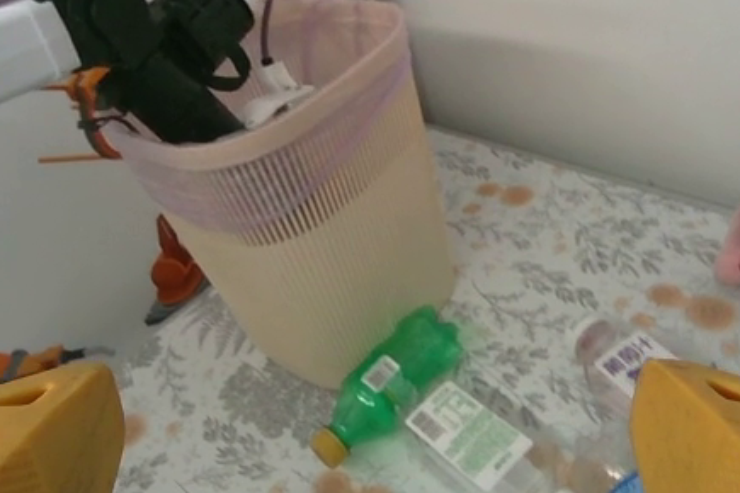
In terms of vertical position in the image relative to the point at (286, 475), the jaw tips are further up.
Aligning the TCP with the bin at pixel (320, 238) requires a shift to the left.
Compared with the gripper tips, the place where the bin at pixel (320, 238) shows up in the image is higher.
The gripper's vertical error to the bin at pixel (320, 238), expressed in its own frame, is 22.8 cm down.
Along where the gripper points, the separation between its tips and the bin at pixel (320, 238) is 38.1 cm.
